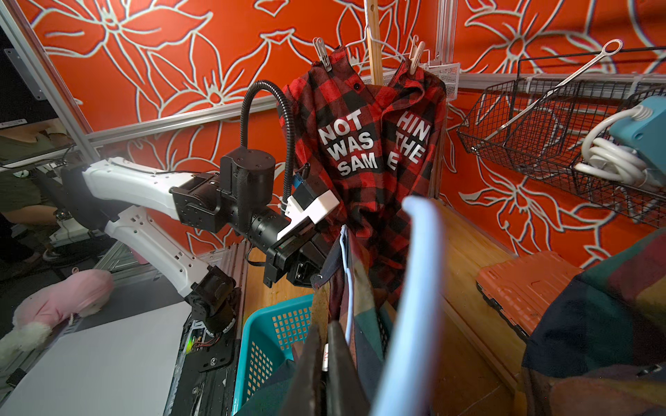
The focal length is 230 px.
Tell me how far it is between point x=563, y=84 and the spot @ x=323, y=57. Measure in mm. Approximately 417mm.
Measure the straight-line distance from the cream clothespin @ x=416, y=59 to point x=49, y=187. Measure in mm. Approximately 710mm.
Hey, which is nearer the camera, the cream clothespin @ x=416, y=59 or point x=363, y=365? Point x=363, y=365.
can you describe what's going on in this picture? a white and black robot arm is reaching in next to some plaid clothing, with a red and black plaid shirt clipped up behind it. there's a teal basket below, a black wire basket on the right, and a red-orange wall with white flower outlines at the back.
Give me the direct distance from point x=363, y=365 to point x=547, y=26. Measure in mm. Approximately 675mm.
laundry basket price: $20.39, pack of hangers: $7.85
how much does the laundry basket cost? $20.39
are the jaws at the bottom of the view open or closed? pretty much closed
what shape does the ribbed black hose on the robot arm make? it bends over in an arch, like an upside-down u.
